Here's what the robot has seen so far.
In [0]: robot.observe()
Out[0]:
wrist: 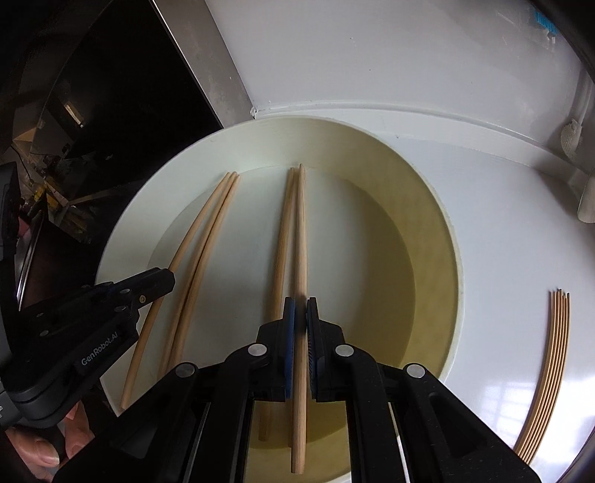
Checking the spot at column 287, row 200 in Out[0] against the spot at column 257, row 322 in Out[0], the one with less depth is the spot at column 257, row 322 in Out[0].
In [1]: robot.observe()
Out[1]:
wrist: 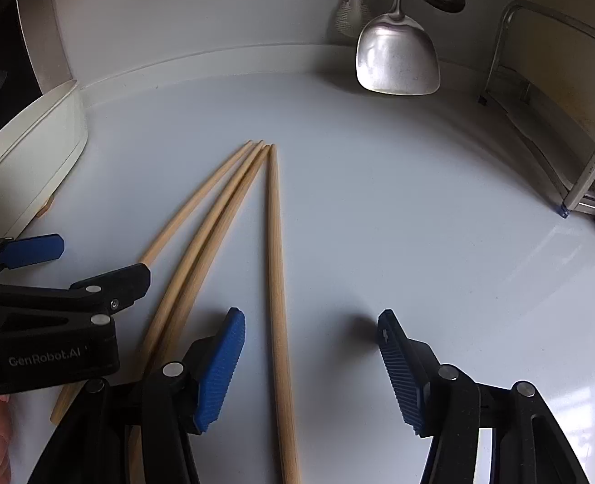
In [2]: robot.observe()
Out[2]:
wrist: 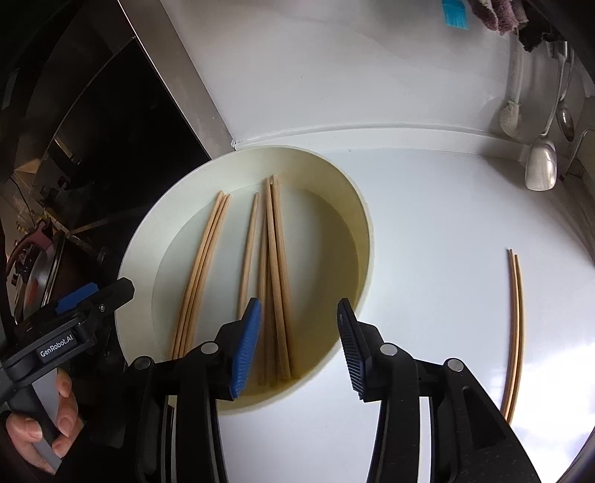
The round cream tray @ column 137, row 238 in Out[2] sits 24.6 cm from the camera.
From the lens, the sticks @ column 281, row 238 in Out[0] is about 18.3 cm away.
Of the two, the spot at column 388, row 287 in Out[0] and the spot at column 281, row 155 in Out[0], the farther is the spot at column 281, row 155 in Out[0].
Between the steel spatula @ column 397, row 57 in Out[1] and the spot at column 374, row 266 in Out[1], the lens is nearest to the spot at column 374, row 266 in Out[1].
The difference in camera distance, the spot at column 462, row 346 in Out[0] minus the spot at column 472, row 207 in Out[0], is -4.8 cm.
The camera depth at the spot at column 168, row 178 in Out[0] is 20.5 cm.
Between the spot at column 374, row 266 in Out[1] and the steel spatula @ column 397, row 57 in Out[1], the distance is 23.0 cm.
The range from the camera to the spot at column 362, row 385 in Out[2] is 6.7 cm.
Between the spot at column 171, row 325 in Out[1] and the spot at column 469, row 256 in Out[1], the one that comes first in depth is the spot at column 171, row 325 in Out[1].
